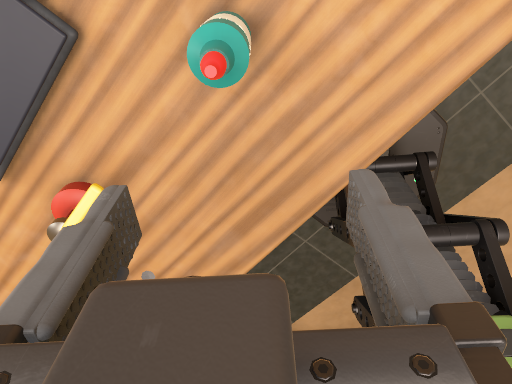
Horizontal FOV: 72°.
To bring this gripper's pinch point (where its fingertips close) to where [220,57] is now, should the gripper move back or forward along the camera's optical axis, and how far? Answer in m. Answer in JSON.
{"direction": "forward", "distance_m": 0.136}

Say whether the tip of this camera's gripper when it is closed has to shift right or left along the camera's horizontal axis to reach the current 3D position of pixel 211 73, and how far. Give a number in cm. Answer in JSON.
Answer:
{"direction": "left", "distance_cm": 2.9}

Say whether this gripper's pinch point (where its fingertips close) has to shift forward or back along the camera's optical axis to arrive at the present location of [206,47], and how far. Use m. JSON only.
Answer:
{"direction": "forward", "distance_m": 0.157}

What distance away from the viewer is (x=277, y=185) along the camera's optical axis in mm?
556

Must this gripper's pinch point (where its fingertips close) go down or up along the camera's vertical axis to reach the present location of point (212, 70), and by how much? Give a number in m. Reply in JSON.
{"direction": "up", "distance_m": 0.103}

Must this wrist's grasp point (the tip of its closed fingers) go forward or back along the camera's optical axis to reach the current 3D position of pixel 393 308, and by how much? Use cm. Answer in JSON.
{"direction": "back", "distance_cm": 5.7}

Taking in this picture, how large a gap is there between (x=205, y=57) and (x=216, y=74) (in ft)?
0.057

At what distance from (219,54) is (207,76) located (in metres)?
0.026

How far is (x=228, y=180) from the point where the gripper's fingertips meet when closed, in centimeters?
39.6

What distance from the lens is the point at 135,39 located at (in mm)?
446

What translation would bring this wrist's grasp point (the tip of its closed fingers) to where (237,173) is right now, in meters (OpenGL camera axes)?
(-0.021, 0.034, -0.388)

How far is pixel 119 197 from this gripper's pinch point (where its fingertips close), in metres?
0.051

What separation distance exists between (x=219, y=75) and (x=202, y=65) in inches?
0.63

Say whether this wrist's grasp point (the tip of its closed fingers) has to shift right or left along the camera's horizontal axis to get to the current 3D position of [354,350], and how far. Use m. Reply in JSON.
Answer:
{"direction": "right", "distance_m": 0.026}

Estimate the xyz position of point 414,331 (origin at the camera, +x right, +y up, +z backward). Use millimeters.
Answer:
(31, -27, -69)

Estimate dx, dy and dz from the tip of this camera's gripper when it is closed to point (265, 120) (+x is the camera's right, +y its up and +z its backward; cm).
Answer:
(2.1, 10.7, -34.3)

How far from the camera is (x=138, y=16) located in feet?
1.419

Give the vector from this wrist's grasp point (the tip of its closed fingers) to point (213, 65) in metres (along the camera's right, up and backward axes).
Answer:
(-0.027, 0.107, -0.125)

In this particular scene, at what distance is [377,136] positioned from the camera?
51.3 cm

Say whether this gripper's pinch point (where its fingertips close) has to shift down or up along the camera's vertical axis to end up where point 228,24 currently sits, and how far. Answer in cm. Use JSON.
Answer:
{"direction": "up", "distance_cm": 16.0}
